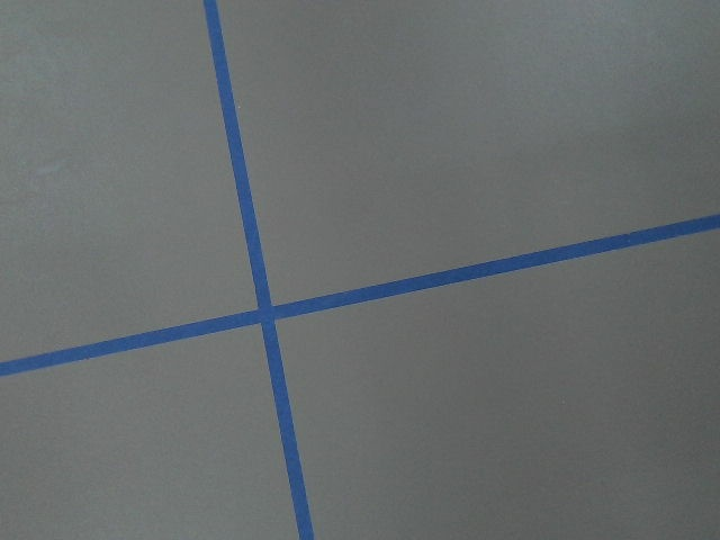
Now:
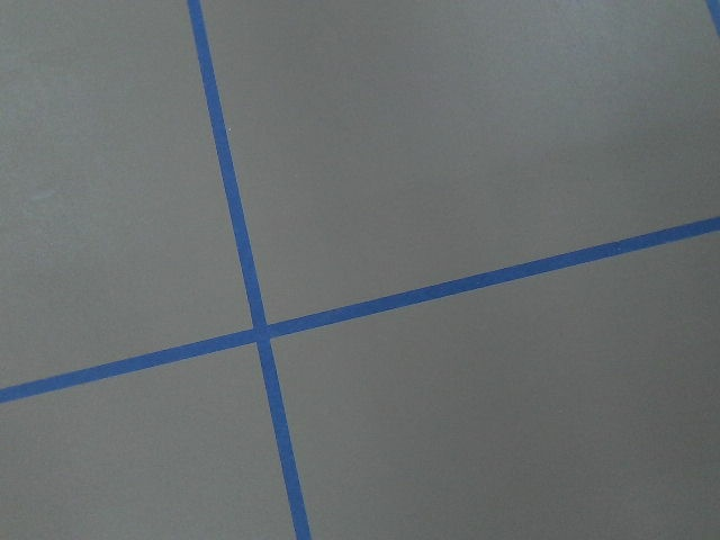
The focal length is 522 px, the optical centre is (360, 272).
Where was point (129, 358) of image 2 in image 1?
[134, 335]
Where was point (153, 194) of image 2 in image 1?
[160, 170]
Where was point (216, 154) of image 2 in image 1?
[225, 132]
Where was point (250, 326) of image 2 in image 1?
[255, 307]
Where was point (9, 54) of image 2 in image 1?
[18, 24]
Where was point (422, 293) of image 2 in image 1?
[428, 279]
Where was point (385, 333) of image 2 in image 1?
[390, 318]
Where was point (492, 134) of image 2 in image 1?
[505, 120]
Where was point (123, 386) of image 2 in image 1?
[126, 362]
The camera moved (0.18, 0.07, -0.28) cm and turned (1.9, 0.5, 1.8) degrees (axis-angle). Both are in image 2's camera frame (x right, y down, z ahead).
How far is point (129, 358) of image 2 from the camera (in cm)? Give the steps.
Same point in image 1: (134, 335)
Lens distortion: small
Corrected for the turn = (134, 335) rotated by (-1.9, -0.5, -1.8) degrees = (130, 360)
Parallax in y = 360 - 358 = 2 px, too small to triangulate
Depth ~ 38.5 cm
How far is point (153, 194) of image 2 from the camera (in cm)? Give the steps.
Same point in image 1: (160, 170)
Lens distortion: small
Corrected for the turn = (160, 170) rotated by (-1.9, -0.5, -1.8) degrees = (153, 194)
Parallax in x = 153 - 153 = 0 px, too small to triangulate
Depth ~ 40.1 cm
